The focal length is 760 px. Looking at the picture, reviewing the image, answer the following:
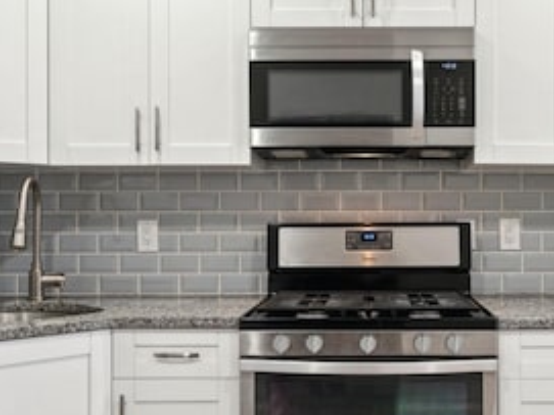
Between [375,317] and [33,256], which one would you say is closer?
[375,317]

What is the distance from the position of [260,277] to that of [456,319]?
94cm

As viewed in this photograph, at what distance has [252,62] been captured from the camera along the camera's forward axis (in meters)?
2.62

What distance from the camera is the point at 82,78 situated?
8.88 feet

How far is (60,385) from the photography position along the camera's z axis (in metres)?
2.31

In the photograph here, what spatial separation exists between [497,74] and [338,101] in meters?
0.55

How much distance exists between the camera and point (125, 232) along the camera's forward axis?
3.03 meters

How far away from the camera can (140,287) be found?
303 cm

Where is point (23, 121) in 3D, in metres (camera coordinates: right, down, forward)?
(-0.83, -0.28, 2.66)

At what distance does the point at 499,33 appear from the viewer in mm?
2527

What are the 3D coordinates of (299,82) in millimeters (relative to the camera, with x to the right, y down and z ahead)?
(82, -422, 2596)

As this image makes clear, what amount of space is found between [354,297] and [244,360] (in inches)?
22.0

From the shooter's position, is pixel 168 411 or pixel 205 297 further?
pixel 205 297

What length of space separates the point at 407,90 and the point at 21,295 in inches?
66.0

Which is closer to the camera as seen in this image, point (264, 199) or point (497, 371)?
point (497, 371)

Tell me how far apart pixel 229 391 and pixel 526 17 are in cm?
157

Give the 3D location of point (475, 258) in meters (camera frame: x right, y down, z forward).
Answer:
(0.77, 0.20, 2.87)

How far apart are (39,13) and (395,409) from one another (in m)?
1.75

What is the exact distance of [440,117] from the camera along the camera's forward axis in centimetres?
253

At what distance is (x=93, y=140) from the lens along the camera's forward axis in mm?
2714

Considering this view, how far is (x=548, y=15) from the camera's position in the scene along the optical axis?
2.51m
